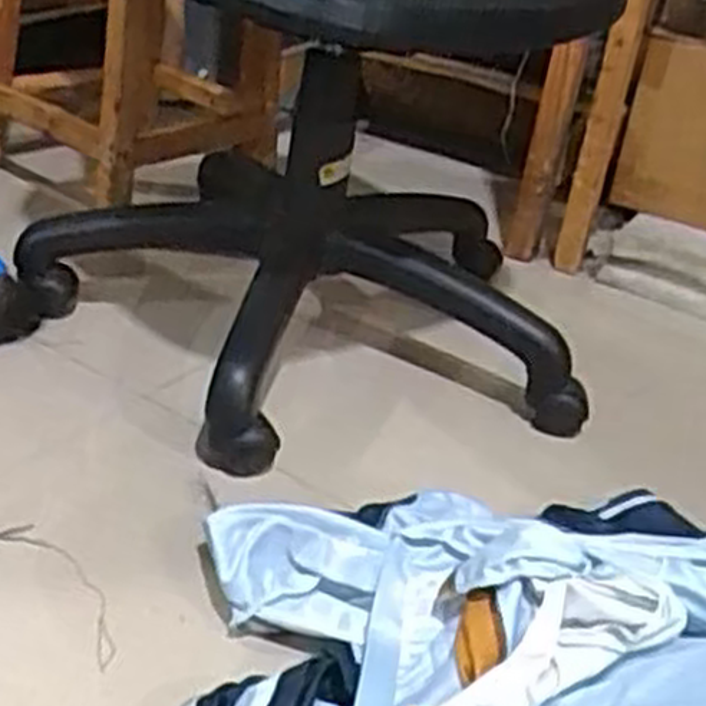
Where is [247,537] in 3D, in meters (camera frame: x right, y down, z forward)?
(-0.084, 0.145, 0.866)

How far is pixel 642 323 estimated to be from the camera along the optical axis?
4.901 feet

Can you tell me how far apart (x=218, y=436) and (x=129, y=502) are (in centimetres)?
10.2

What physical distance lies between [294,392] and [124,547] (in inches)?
13.27

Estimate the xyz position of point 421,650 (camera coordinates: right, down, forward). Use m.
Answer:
(0.047, 0.209, 0.783)

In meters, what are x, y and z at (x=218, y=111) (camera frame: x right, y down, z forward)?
(-0.206, -0.370, 1.647)

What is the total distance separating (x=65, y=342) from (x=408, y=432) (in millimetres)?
384

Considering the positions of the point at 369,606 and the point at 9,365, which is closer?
the point at 369,606

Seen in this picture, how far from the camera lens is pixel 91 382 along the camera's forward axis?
111.5cm

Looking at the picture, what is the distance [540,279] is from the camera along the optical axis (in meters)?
1.55

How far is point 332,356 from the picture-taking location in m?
1.24

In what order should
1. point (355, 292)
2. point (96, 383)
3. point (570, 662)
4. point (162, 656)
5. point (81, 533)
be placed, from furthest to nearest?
1. point (355, 292)
2. point (96, 383)
3. point (81, 533)
4. point (162, 656)
5. point (570, 662)

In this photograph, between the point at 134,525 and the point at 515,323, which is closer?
the point at 134,525

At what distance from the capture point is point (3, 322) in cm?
113.9

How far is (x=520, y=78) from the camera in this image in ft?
5.50

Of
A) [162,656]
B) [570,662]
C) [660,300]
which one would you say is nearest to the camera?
[570,662]

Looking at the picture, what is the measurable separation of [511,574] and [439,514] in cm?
20.2

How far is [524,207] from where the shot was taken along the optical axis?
152.5cm

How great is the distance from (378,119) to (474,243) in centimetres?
61.7

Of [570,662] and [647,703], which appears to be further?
[570,662]

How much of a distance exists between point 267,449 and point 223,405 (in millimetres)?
58

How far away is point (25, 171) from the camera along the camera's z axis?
5.202 ft

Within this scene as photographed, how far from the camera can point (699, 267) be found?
1.50 m
